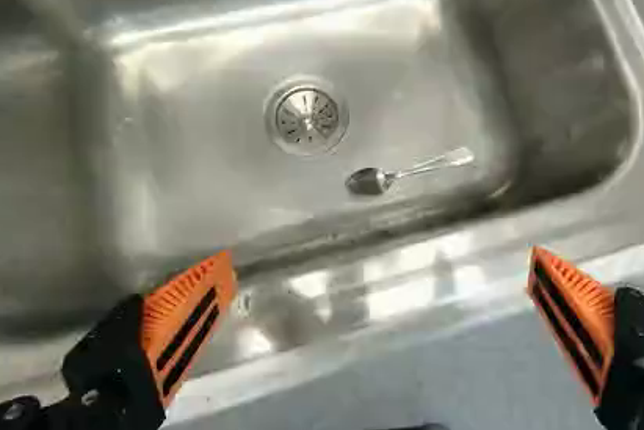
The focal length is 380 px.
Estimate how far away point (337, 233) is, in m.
0.457
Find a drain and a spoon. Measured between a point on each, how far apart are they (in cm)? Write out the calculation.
Drain: pixel (306, 116), depth ~ 49.5 cm
Spoon: pixel (369, 182), depth ~ 47.9 cm
Gap in the image plane ~ 12.0 cm
Depth gap = 49.5 - 47.9 = 1.6 cm
Straight-line distance = sqrt(gap in the image plane**2 + depth gap**2) = sqrt(12.0**2 + 1.6**2) = 12.1 cm
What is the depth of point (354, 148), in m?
0.490
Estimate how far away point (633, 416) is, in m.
0.104
